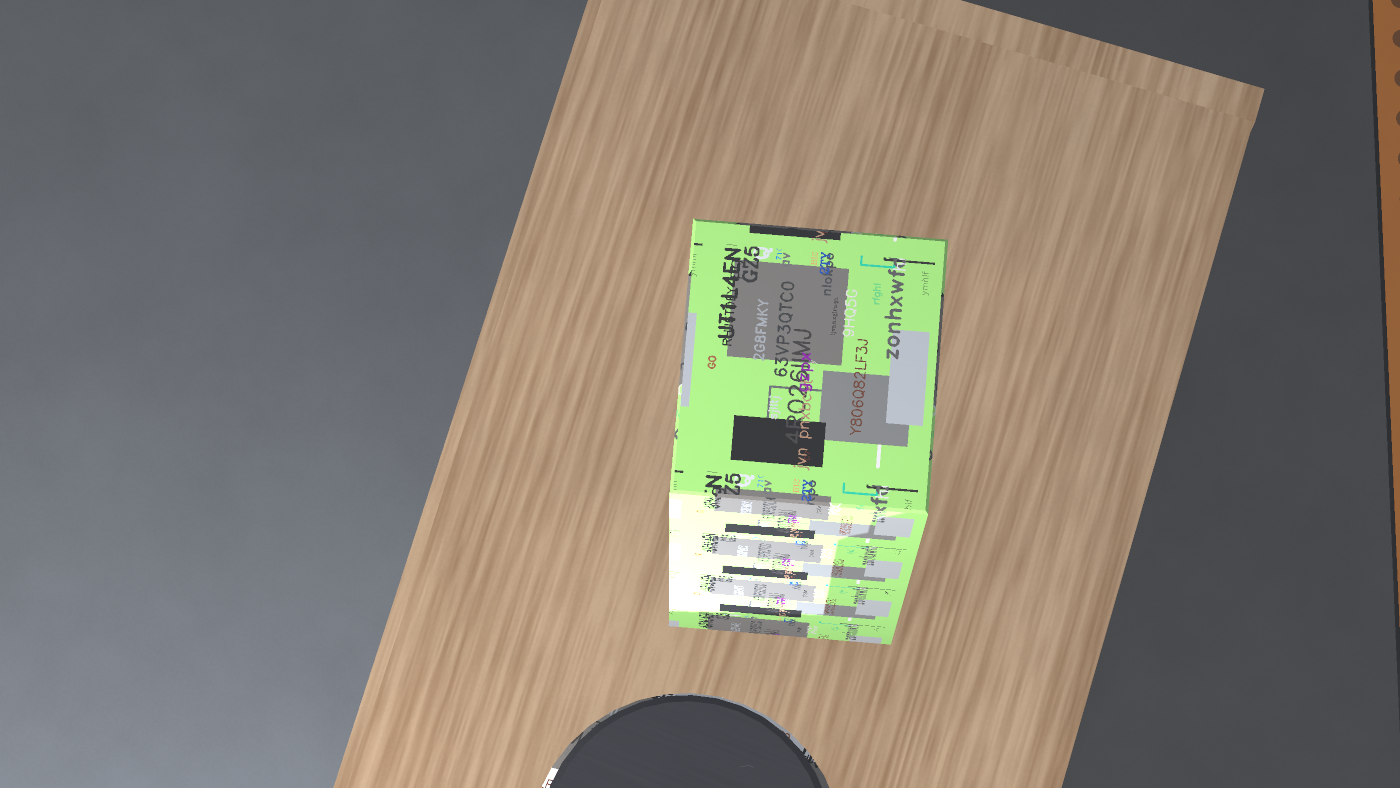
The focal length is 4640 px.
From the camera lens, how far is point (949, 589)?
137.7cm

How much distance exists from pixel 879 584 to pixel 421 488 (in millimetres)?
460

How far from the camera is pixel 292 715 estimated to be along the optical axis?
1.69m

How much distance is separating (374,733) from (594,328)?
5.45 inches

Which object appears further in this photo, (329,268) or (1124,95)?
(329,268)

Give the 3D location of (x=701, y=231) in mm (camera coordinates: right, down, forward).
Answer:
(0, -42, 1194)

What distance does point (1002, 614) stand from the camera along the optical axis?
54.14 inches

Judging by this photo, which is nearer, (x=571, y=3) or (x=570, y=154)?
(x=570, y=154)

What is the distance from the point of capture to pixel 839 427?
118.3 cm

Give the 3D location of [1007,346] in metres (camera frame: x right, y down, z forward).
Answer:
(0.092, -0.014, 1.393)

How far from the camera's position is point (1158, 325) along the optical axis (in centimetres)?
139.5

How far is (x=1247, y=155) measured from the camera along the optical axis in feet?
5.72

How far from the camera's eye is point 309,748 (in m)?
1.69

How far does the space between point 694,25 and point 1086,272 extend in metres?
0.14

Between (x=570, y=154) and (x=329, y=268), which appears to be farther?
(x=329, y=268)

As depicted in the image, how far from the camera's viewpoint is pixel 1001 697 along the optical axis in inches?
53.92

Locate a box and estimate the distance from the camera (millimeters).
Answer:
(803, 429), 1183 millimeters

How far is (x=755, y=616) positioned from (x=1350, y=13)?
0.52 metres
